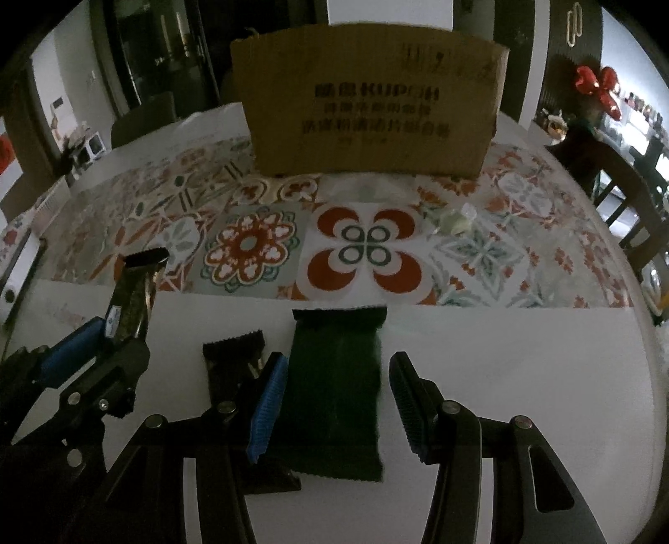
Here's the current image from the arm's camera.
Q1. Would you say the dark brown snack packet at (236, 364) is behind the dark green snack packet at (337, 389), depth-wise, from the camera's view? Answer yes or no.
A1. Yes.

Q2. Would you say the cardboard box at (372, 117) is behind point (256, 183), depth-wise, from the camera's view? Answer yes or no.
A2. No.

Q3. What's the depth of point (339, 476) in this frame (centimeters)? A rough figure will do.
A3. Roughly 10cm from the viewpoint.

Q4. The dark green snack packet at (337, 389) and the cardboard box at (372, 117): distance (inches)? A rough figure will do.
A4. approx 8in

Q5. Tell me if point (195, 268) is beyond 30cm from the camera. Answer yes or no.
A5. No.

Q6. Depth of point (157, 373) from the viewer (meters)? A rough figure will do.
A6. I'd estimate 0.13m.

